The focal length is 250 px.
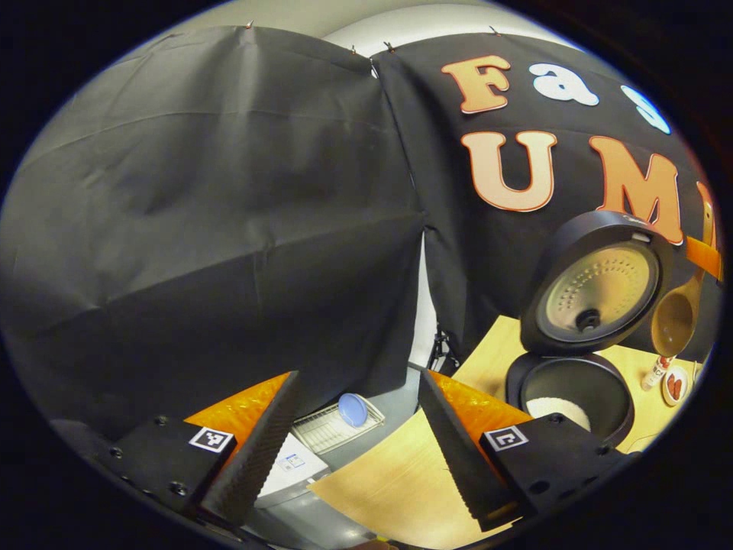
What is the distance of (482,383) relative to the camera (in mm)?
456

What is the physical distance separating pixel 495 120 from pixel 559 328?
746 millimetres

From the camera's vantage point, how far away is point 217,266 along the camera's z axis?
0.408 metres

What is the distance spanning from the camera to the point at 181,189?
1.118 feet

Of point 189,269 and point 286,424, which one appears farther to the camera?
point 189,269

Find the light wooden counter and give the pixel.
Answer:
[394, 481]

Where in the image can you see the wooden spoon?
(678,319)

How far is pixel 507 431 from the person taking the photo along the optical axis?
63 millimetres

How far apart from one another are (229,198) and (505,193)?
0.784 metres

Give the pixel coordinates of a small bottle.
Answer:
(653, 375)

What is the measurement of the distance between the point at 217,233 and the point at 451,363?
1247 mm

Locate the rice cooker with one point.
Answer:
(572, 386)

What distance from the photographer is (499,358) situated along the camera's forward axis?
528 mm

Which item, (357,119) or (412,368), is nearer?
(357,119)

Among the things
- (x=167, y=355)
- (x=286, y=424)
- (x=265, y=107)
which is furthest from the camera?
(x=265, y=107)

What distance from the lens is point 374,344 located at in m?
1.003

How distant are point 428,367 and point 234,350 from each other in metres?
1.122

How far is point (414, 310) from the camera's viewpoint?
3.766ft

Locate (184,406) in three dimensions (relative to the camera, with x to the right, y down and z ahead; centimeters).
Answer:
(-45.1, 37.3, 39.5)

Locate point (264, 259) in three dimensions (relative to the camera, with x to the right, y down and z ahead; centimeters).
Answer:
(-21.5, -3.8, 48.3)

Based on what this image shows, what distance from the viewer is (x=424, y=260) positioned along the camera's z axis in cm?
103.4

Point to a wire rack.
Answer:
(329,428)
